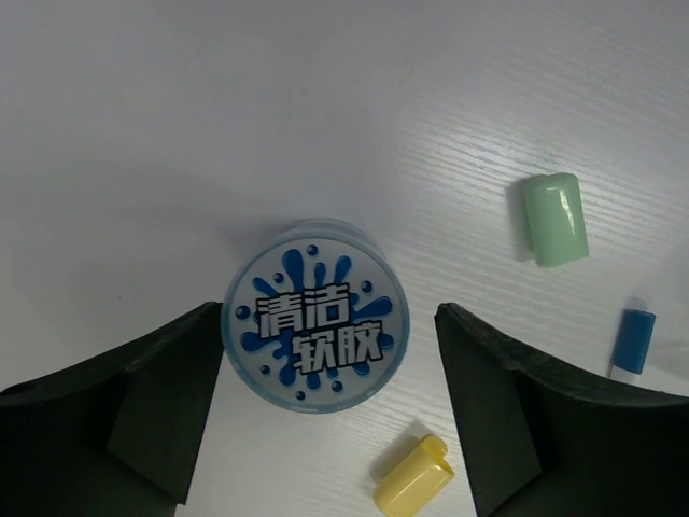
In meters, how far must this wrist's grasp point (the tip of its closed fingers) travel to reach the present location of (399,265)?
0.066

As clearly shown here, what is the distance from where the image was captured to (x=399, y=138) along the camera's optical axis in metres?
0.196

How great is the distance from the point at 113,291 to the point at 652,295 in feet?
0.883

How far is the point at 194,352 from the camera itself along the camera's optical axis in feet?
0.396

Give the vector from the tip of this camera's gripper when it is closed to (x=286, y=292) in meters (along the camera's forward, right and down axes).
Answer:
(-0.011, -0.014, -0.007)

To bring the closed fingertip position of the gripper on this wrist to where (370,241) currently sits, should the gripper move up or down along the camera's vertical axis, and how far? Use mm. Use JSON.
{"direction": "up", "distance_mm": 27}

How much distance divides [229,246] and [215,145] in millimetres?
47

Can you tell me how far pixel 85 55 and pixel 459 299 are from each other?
0.684 feet

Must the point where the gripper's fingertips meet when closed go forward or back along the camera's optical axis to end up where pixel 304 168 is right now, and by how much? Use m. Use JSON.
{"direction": "forward", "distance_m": 0.049}

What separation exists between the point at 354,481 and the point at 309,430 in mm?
38

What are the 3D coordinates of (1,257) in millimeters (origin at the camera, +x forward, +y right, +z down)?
(203, -169, -3)

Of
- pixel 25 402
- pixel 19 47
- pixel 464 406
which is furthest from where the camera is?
pixel 19 47

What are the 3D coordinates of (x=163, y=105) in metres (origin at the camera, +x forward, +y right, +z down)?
(0.193, -0.085, -0.074)

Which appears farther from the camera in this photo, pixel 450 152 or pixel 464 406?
pixel 450 152

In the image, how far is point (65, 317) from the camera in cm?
20.8

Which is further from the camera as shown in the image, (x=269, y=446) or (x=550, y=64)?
(x=269, y=446)

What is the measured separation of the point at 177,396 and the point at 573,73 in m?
0.210

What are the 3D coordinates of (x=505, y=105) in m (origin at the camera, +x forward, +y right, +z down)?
(0.195, 0.073, -0.074)

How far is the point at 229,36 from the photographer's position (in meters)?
0.189

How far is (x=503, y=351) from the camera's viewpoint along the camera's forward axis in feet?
0.315

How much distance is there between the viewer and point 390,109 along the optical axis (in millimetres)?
194

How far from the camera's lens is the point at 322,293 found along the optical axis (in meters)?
0.139

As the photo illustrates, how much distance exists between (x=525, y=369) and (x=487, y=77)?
0.509 ft

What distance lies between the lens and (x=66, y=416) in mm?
67

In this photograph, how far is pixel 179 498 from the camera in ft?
0.363

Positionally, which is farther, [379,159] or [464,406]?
[379,159]

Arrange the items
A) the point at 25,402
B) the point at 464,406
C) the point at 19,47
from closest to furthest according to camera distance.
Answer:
the point at 25,402
the point at 464,406
the point at 19,47
